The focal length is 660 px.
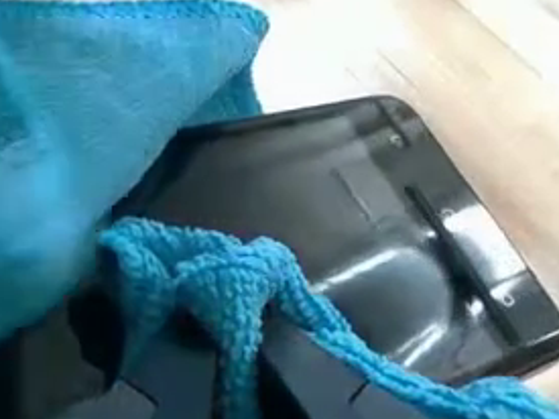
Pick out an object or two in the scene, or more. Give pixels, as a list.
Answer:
- black phone [381, 253]

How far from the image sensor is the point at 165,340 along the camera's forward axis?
0.087 meters

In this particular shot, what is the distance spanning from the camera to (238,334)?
88 mm

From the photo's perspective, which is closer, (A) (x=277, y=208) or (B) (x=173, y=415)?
(B) (x=173, y=415)

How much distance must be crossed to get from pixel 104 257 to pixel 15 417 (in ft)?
0.092

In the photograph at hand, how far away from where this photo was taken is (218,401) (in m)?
0.080

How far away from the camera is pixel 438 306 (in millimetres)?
138

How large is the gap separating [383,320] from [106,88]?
2.65 inches

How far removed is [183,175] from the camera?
5.18 inches

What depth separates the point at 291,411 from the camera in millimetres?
72

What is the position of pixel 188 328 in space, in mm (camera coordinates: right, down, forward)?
(-13, 16, 90)

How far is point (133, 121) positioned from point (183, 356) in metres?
0.041

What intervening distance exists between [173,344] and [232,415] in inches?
0.46

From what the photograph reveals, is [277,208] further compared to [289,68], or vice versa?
[289,68]

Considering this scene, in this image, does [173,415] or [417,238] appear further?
[417,238]

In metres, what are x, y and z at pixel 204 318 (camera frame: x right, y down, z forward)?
(-0.010, 0.015, 0.088)

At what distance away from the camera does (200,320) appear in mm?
90

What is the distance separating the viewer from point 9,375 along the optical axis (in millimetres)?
98
